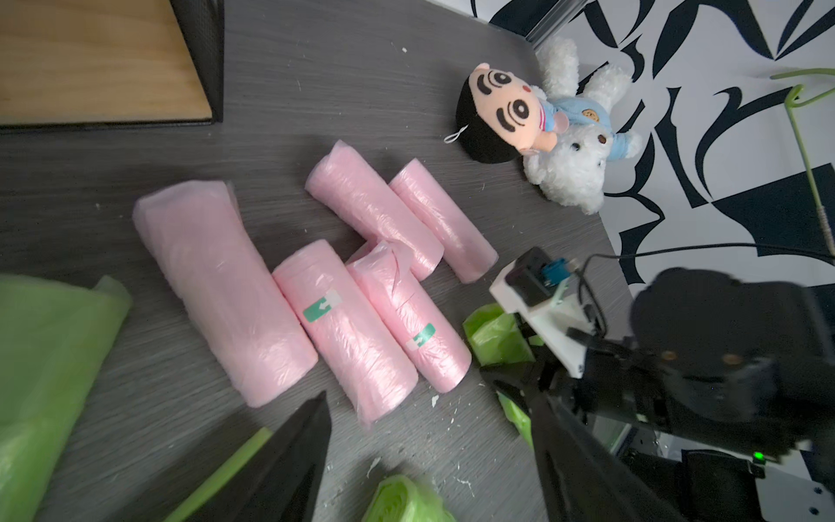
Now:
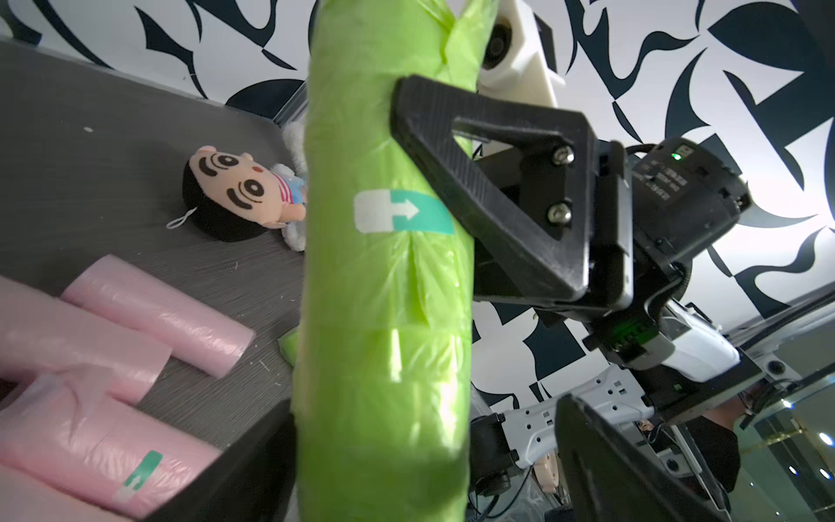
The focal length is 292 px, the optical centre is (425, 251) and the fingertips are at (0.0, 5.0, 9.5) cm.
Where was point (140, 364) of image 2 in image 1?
[426, 253]
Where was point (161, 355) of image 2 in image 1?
[438, 250]
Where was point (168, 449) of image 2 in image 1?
[438, 326]
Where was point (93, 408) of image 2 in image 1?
[404, 275]
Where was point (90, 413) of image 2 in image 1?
[402, 278]
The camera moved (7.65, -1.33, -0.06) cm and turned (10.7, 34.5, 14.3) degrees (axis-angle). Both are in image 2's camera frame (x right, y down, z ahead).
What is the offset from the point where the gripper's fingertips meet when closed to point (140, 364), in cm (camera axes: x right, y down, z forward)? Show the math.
Same point in image 1: (426, 253)
Lens distortion: small
Corrected for the turn = (426, 253) rotated by (-10.7, -34.5, -14.3) degrees = (234, 341)
Parallax in x = 234 - 140 = 94 px
Pixels from centre = 234 - 425 = -191 px
Depth = (focal length × move right - pixels from centre × move ahead) / parallax = (292 × 7.65 - (-191) × (-0.06)) / 94 = (2233.8 - 11.46) / 94 = 2222.34 / 94 = 23.6 cm
Right of the camera ≈ -23.1 cm
Down from the camera ≈ 8.6 cm
From the fingertips = (right, down, depth) - fingertips = (-23.1, 8.6, 23.6) - (0.0, 5.0, 9.5) = (-23.1, 3.6, 14.1) cm
Between the fingers? no
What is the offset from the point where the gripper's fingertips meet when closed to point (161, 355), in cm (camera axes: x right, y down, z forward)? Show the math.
Same point in image 1: (438, 250)
Lens distortion: small
Corrected for the turn = (438, 250) rotated by (-10.7, -34.5, -14.3) degrees = (250, 333)
Parallax in x = 250 - 161 = 89 px
Pixels from centre = 250 - 425 = -175 px
Depth = (focal length × move right - pixels from centre × move ahead) / parallax = (292 × 7.65 - (-175) × (-0.06)) / 89 = (2233.8 - 10.5) / 89 = 2223.3 / 89 = 25.0 cm
Right of the camera ≈ -22.7 cm
Down from the camera ≈ 8.3 cm
From the fingertips = (right, down, depth) - fingertips = (-22.7, 8.3, 25.0) - (0.0, 5.0, 9.5) = (-22.7, 3.3, 15.5) cm
Between the fingers? no
